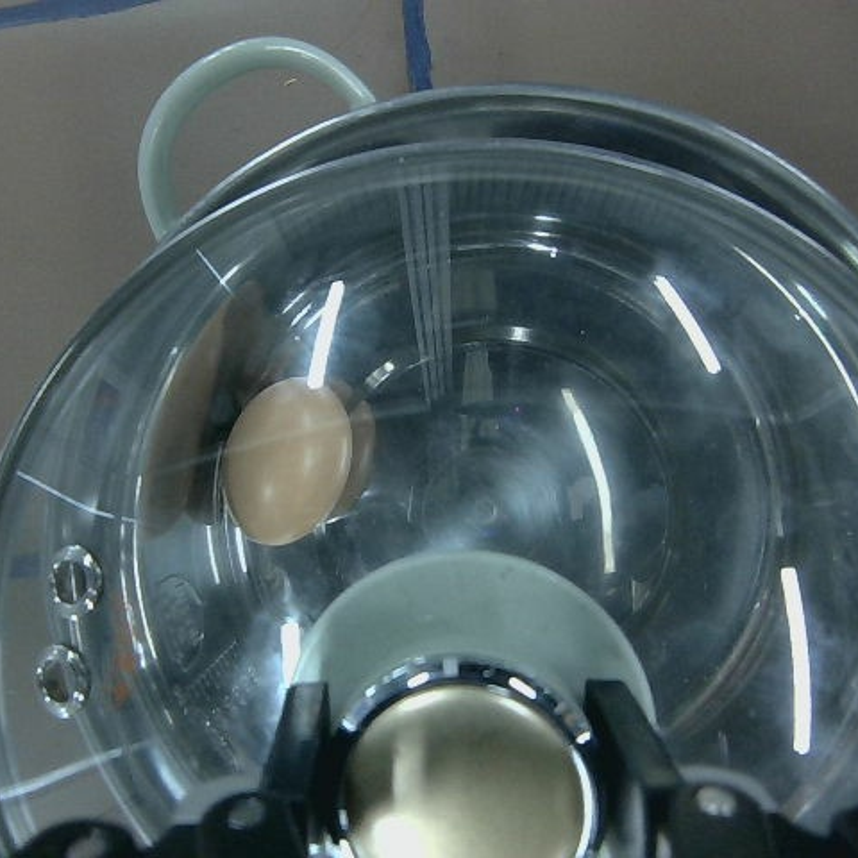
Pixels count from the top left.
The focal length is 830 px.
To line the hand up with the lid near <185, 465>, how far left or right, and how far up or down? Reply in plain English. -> 75mm left and 36mm up, roughly.
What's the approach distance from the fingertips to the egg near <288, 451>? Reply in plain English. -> 115mm ahead.
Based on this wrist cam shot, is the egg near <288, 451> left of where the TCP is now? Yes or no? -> yes
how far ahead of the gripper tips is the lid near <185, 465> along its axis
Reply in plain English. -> Close to 95mm.
